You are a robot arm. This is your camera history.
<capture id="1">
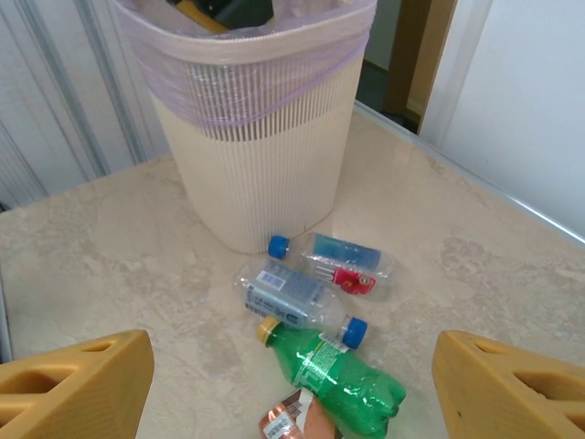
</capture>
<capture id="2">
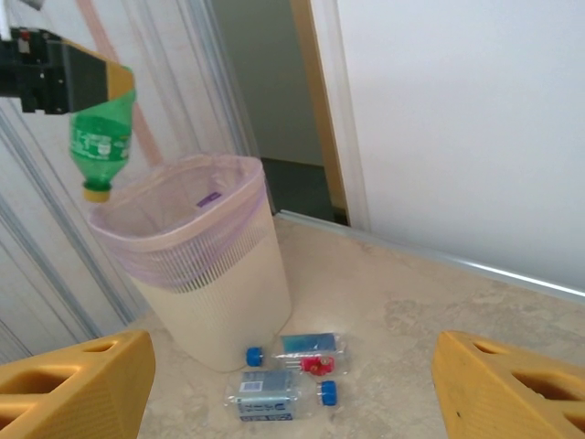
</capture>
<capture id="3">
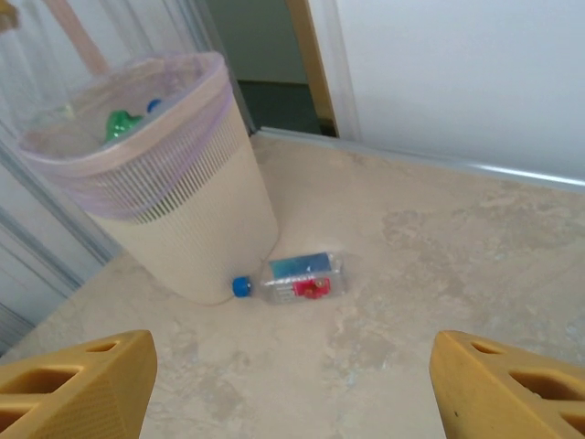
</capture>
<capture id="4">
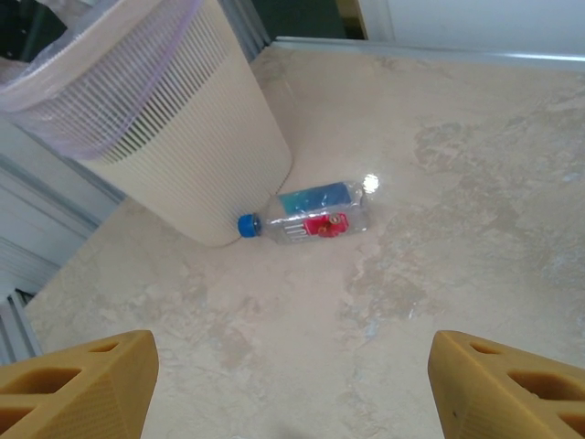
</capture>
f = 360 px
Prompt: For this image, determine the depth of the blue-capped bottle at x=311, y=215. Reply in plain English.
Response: Close to 42.2 centimetres.

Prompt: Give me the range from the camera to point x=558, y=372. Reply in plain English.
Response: About 6.9 centimetres.

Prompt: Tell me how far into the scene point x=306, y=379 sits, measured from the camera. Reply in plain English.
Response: Somewhere near 36.5 centimetres.

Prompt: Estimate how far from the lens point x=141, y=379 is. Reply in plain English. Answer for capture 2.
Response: It's roughly 8.9 centimetres from the lens.

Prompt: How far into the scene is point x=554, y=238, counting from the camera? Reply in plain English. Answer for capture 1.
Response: 53.6 centimetres.

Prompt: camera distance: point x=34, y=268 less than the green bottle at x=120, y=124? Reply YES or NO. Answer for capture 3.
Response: NO

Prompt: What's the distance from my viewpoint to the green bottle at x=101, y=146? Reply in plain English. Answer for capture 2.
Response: I'd estimate 38.0 centimetres.

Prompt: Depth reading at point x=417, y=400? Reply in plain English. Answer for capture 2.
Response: Maybe 50.0 centimetres.

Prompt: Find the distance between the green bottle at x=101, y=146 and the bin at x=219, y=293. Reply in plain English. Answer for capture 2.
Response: The distance is about 25.4 centimetres.

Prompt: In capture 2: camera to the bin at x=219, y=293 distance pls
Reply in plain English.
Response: It's about 52.4 centimetres away.

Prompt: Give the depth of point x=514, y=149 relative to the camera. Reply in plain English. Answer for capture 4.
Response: I'd estimate 40.9 centimetres.

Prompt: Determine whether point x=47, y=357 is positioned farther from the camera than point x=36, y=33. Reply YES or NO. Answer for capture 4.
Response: NO

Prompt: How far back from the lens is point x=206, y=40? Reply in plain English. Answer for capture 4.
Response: It's about 35.4 centimetres away.

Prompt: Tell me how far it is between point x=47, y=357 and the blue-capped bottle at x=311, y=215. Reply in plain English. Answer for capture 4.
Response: That's roughly 35.6 centimetres.

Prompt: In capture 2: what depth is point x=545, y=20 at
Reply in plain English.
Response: Depth: 49.6 centimetres.

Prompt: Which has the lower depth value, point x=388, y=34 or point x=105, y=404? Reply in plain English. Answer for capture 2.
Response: It looks like point x=105, y=404 is nearer.

